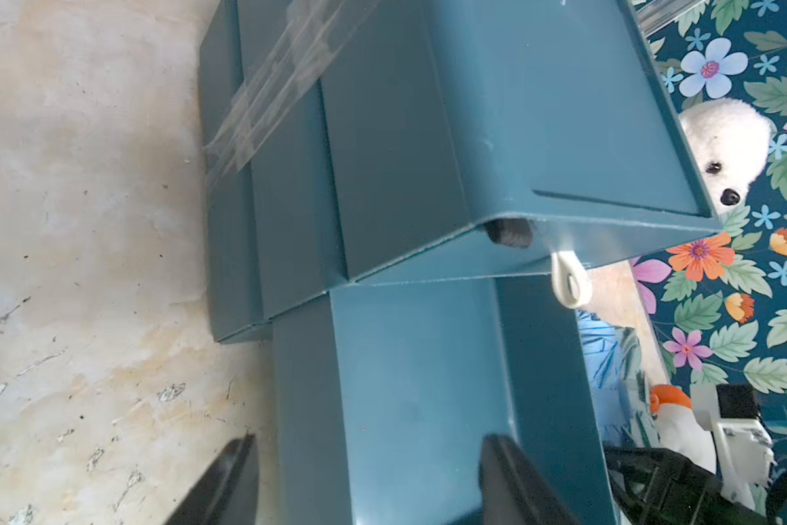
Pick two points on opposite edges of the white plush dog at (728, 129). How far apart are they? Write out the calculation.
Actual span ≈ 9.8 cm
Edges: (716, 100), (750, 183)
Span in the image = √((750 - 716)² + (183 - 100)²) = 90 px
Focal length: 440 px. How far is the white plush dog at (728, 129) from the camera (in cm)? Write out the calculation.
Depth = focal length · actual span / span in the image = 440 · 9.8 / 90 = 47.9 cm
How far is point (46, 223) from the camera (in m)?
0.244
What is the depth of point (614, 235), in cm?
18.6
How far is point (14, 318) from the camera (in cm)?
22.3
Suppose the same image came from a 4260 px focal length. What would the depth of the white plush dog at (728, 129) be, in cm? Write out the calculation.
Depth = focal length · actual span / span in the image = 4260 · 9.8 / 90 = 463.9 cm
